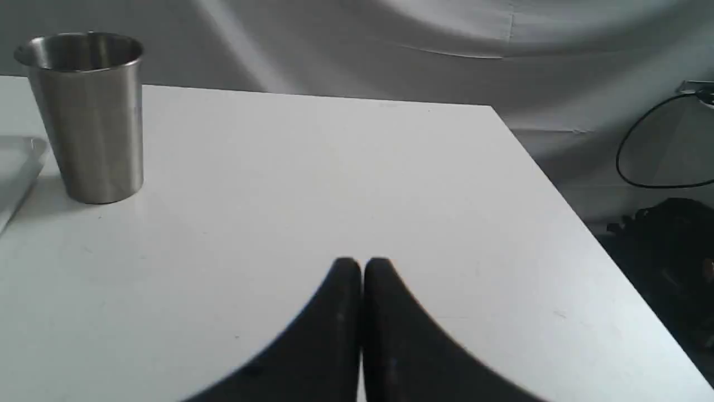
Operator: Which would the camera see as farther away: the point at (541, 253) or the point at (380, 176)?
Robot: The point at (380, 176)
Operator: Which would the camera see as farther away: the point at (474, 134) or the point at (607, 300)?
Robot: The point at (474, 134)
Operator: What is the direct line distance between the point at (380, 176) and the point at (607, 300) (millimetres)?
Robot: Approximately 239 mm
Operator: how far is it the point at (363, 231) to the point at (633, 328)
Give it in millimetres.
Robot: Approximately 227 mm
Operator: I'd like the distance from the camera to the point at (363, 231). Give it in millimetres.
Robot: Approximately 442 mm
Operator: What distance separates the point at (633, 328) from the camera (millimetres)?
Robot: Approximately 390 mm
